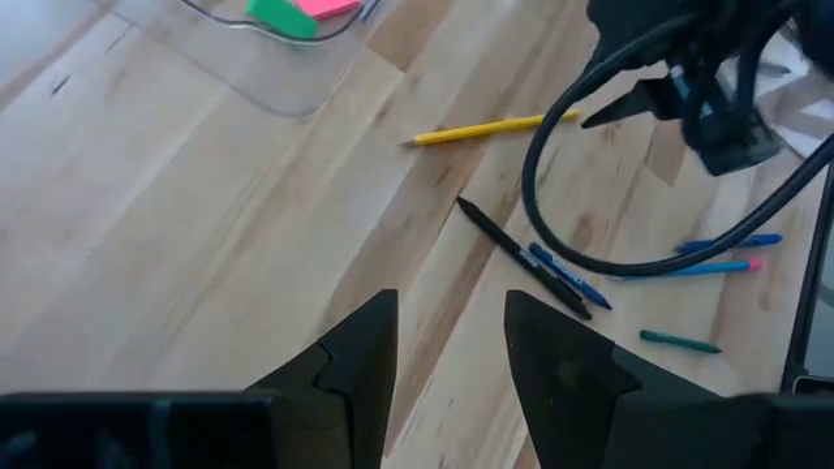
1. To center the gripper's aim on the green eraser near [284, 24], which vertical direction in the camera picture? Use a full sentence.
Judging by the wrist camera, the tool tip reaches alignment with the green eraser near [284, 24] by moving up.
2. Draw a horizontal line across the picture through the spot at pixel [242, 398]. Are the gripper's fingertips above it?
Yes.
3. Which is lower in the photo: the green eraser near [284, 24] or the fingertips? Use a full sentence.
The fingertips are lower in the photo.
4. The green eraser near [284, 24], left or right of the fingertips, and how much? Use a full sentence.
To be in line with the green eraser near [284, 24], the fingertips should slide 10.8 centimetres left.
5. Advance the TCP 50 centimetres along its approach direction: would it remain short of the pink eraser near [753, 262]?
No
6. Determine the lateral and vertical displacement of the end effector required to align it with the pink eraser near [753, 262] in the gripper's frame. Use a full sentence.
Aligning the claw with the pink eraser near [753, 262] in the gripper frame takes 31.6 centimetres right and 10.7 centimetres down.
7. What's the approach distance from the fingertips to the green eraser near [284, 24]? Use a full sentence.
In the pointing direction, the distance still to close between the jaws and the green eraser near [284, 24] is 23.9 centimetres.
